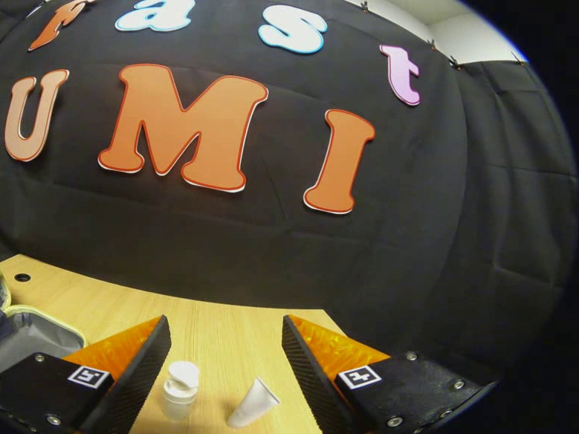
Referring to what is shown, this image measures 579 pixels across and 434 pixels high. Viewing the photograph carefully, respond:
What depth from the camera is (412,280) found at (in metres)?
0.85

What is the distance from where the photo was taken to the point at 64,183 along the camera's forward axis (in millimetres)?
398

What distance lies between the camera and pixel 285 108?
1.716 feet

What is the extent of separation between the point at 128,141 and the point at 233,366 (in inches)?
24.66

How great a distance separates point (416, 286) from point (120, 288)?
3.578ft

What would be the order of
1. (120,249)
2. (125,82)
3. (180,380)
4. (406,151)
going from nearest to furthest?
(180,380) < (125,82) < (120,249) < (406,151)

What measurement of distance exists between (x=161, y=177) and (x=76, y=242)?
341mm

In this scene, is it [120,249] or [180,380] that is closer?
[180,380]

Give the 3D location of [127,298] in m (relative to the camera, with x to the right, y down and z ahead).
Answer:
(-0.429, 0.264, 0.510)

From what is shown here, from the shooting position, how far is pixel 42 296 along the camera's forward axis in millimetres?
326

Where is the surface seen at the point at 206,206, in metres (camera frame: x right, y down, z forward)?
(-0.194, -0.029, 0.540)

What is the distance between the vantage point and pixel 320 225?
649 mm

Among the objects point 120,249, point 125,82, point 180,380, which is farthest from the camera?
point 120,249

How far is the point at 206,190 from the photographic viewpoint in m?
0.53

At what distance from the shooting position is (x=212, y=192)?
1.749ft

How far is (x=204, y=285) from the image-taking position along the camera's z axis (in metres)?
0.61

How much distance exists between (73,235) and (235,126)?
21.59 inches

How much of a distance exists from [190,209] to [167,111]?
10.67 inches

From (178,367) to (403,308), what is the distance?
967mm

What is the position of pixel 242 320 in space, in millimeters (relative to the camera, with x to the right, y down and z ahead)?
(-115, 331, 606)

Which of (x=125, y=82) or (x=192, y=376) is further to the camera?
(x=125, y=82)

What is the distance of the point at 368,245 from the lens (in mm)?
723

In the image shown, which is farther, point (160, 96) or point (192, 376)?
point (160, 96)
